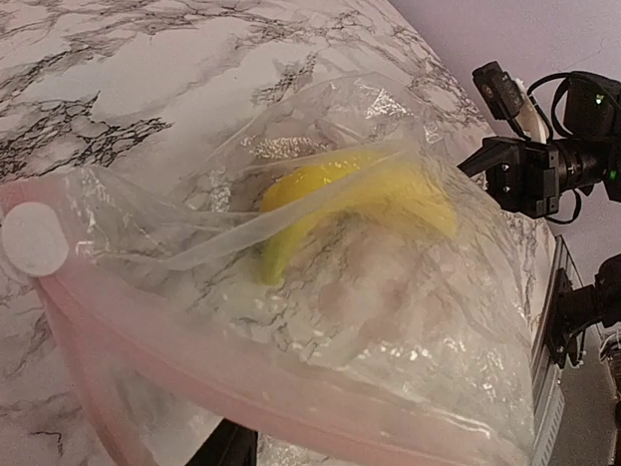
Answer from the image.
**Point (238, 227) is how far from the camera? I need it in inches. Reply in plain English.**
From where the picture was taken, point (238, 227) is about 7.6 inches away.

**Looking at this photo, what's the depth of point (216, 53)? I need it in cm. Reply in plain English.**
The range from the camera to point (216, 53) is 25.1 centimetres.

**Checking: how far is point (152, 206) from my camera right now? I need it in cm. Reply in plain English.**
The range from the camera to point (152, 206) is 17.6 centimetres.

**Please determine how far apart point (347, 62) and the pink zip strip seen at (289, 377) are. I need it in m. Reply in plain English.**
The straight-line distance between point (347, 62) and the pink zip strip seen at (289, 377) is 0.332 metres.

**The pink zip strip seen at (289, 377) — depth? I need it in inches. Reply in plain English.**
The range from the camera to the pink zip strip seen at (289, 377) is 7.0 inches.

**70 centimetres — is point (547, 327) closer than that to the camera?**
Yes

